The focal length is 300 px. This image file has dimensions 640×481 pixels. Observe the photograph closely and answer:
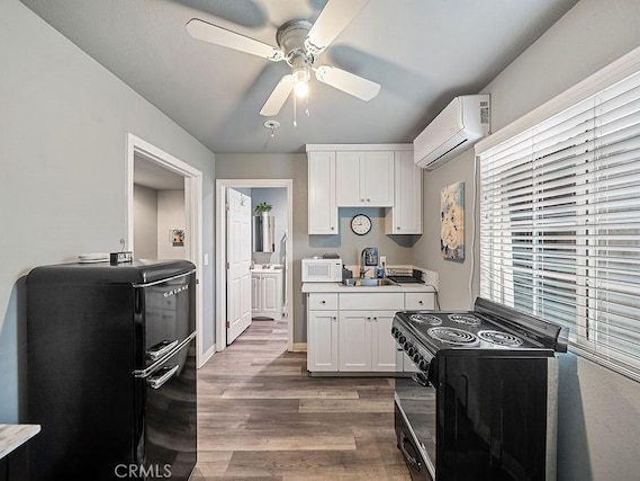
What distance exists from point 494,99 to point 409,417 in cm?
203

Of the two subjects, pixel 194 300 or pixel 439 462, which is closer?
pixel 439 462

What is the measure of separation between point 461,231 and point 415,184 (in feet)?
3.60

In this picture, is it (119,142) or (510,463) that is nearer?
(510,463)

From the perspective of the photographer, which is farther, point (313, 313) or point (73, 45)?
point (313, 313)

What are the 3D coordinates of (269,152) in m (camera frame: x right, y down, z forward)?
(-0.61, -1.05, 3.56)

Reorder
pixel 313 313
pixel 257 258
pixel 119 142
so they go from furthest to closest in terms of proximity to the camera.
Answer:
1. pixel 257 258
2. pixel 313 313
3. pixel 119 142

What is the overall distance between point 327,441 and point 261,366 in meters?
1.35

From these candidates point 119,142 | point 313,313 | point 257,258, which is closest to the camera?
point 119,142

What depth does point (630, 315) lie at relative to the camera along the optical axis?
1.10 metres

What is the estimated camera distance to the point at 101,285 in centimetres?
125

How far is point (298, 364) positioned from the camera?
10.7ft

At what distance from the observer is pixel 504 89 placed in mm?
1848

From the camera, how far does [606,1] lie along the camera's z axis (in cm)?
118

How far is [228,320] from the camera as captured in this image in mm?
3827

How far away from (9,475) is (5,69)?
1.51 metres

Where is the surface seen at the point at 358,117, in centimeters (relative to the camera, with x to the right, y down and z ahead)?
(33, -105, 256)

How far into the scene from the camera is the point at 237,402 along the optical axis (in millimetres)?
2527

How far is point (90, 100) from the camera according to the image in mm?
1691

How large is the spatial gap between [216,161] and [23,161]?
2403 mm

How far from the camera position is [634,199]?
1.07 m

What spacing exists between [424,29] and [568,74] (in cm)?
69

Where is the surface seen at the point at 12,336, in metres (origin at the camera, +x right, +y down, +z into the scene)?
(-1.32, 0.41, 1.26)
